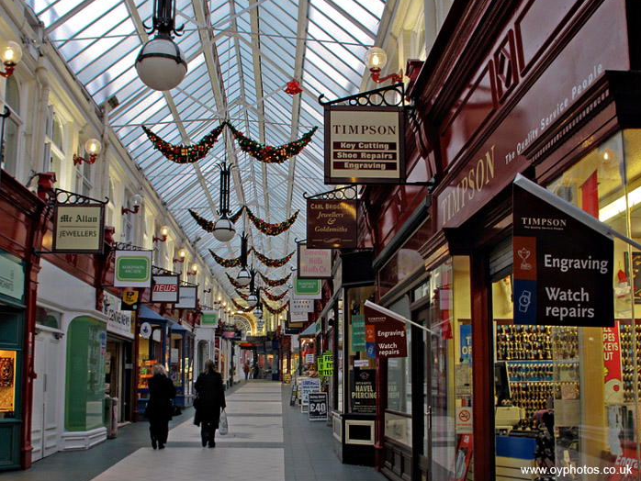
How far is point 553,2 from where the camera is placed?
15.2 feet

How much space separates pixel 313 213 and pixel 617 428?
8266 millimetres

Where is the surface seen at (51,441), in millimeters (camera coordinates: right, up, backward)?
(-4765, -3576, -12605)

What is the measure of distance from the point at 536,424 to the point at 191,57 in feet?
40.8

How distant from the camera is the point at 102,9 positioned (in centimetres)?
1415

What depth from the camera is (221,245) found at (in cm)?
4109

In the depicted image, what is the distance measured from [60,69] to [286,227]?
825 centimetres

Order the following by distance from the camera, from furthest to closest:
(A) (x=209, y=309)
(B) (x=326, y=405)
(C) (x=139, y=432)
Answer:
(A) (x=209, y=309)
(B) (x=326, y=405)
(C) (x=139, y=432)

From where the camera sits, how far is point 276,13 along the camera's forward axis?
15.2 m

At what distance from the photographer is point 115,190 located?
19.8m

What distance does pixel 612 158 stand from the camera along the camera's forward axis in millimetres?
3669

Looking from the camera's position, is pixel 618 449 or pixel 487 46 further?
pixel 487 46

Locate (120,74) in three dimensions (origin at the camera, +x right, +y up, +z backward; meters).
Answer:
(-4.71, 3.91, -16.75)

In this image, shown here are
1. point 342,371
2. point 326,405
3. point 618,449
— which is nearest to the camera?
point 618,449

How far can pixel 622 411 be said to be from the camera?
12.2 ft

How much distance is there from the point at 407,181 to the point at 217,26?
8.76 m

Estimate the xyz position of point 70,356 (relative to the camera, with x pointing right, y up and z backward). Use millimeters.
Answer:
(-4770, -2214, -13539)

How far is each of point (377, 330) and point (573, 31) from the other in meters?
5.49

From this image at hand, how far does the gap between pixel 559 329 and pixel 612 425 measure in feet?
2.54

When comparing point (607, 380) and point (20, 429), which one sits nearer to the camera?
point (607, 380)

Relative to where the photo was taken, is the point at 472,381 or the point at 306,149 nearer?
the point at 472,381

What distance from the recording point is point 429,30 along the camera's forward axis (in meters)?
9.24

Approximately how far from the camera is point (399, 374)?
33.3 ft
